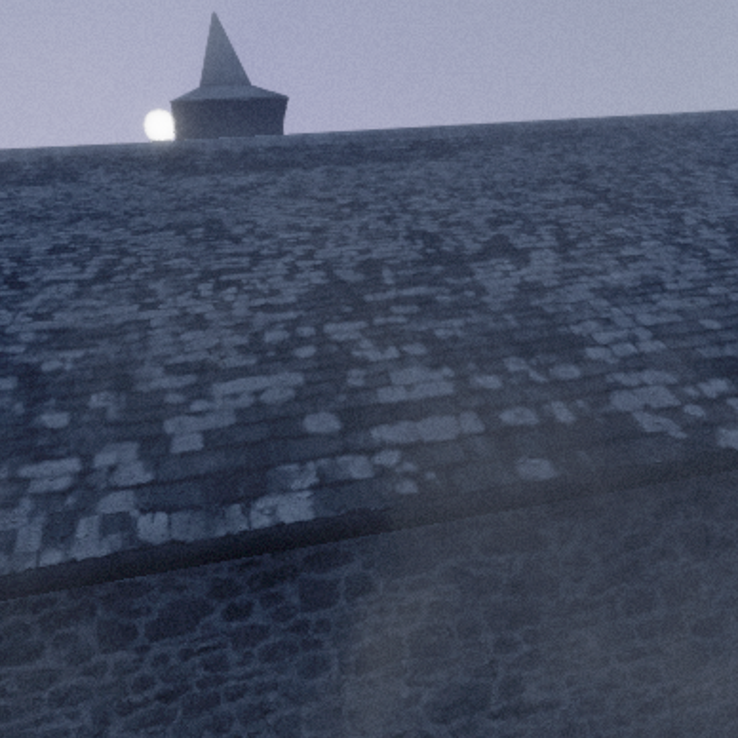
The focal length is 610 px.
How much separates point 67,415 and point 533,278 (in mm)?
5767

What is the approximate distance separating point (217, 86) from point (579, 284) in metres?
20.4

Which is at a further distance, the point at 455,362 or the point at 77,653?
the point at 455,362

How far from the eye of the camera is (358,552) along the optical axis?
5.11m

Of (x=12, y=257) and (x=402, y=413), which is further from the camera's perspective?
(x=12, y=257)

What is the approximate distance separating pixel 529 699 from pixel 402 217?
662 centimetres

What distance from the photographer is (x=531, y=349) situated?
682cm

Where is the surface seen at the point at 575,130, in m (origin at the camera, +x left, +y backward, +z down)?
(-4.37, -13.10, -5.13)

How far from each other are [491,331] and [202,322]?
3333mm

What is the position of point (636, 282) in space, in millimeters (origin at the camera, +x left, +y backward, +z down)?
(-3415, -8045, -1138)

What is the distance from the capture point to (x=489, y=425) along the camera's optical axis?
19.3 ft

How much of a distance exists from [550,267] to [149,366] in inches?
209

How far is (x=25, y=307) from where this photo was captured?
7052mm

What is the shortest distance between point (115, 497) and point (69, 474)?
0.52 meters

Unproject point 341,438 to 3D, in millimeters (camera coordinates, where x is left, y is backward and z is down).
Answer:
(271, -5603, 623)

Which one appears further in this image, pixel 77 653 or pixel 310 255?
pixel 310 255

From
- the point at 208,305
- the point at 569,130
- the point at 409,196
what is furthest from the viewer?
the point at 569,130

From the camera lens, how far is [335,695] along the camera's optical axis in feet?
16.4

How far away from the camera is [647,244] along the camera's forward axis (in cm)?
892

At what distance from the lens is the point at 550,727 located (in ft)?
17.7

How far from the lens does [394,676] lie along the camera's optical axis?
5.12 meters

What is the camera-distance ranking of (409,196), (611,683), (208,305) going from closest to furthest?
(611,683) < (208,305) < (409,196)

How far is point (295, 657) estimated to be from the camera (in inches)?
195
